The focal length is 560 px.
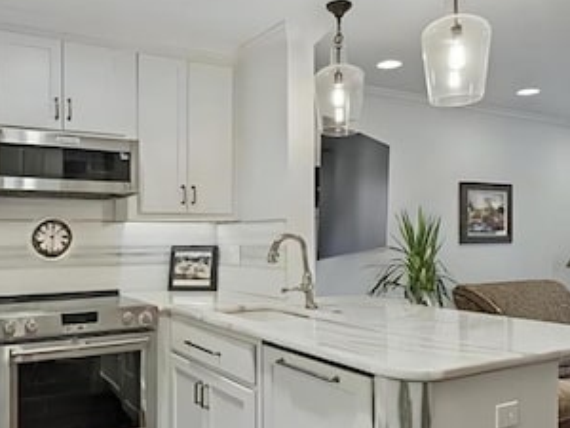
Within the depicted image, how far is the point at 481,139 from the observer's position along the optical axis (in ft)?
17.6

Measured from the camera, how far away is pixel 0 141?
8.73 ft

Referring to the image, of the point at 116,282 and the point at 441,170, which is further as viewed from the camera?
the point at 441,170

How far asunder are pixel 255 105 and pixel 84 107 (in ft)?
3.15

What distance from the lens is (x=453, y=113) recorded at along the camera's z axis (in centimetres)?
512

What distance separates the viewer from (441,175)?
16.7 feet

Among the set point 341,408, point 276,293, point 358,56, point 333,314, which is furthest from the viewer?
point 358,56

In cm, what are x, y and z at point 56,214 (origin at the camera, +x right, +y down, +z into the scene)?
(-135, 0, 322)

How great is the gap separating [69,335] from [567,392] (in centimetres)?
215

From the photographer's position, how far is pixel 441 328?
7.19 feet

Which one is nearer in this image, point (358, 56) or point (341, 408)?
point (341, 408)

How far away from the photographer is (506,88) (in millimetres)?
4676

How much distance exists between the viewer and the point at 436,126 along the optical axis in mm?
5063

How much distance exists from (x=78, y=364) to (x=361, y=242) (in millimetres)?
2328

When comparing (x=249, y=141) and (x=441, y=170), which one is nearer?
(x=249, y=141)

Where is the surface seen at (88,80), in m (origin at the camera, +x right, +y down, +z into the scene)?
(-1.09, -0.73, 3.06)

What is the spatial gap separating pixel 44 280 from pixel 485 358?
250 centimetres

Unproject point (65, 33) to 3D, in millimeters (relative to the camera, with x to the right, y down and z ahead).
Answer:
(-1190, -968, 2995)

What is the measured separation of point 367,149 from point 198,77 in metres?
1.46

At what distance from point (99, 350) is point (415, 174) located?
3164mm

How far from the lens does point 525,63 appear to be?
4.00m

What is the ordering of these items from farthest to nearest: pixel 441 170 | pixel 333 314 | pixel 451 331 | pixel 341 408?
pixel 441 170 > pixel 333 314 > pixel 451 331 > pixel 341 408

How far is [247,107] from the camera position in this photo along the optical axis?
3.38 metres
